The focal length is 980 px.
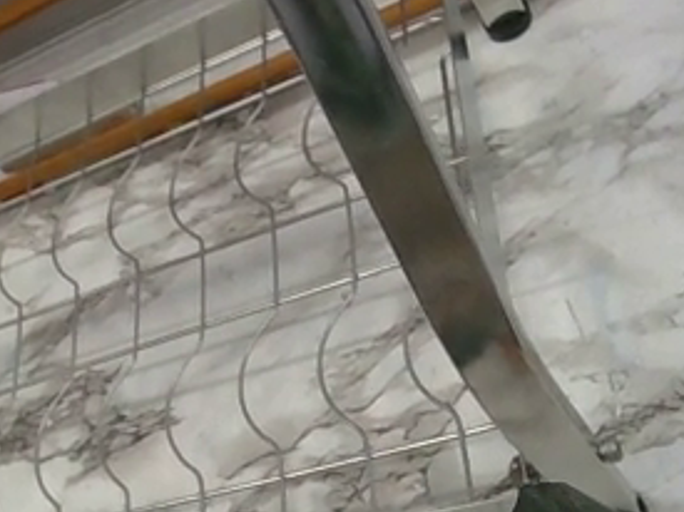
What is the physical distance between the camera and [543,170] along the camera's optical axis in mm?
460

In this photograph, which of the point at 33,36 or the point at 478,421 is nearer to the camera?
the point at 478,421

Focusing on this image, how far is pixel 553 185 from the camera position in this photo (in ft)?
1.491

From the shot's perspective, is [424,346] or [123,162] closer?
[424,346]

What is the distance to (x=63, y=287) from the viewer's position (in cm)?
56.9

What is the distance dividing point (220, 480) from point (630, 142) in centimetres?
23.9

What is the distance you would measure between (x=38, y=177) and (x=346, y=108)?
0.415 meters

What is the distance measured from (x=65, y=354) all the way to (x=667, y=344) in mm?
319

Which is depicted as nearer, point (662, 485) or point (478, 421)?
point (662, 485)

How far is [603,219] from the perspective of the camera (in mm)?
433

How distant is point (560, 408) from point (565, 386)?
0.413 feet

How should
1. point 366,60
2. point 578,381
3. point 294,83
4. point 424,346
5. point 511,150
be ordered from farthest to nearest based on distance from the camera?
1. point 294,83
2. point 511,150
3. point 424,346
4. point 578,381
5. point 366,60

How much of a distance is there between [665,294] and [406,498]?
0.133 metres

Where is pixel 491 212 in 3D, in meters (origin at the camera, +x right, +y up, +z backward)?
(0.067, 0.019, -0.459)

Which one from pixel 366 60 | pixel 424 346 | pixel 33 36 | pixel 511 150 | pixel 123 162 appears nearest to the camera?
pixel 366 60

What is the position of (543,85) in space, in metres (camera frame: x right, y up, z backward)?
(0.094, 0.079, -0.485)

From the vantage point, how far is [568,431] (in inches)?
11.36

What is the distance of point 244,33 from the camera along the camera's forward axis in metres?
0.520

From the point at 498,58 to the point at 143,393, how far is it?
24.6 centimetres

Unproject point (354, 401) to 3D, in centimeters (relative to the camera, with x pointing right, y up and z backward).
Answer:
(0.5, -6.6, -44.2)

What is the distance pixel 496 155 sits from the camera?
47.7 cm

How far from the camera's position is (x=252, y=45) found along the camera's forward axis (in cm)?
52.6

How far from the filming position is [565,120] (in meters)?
0.469
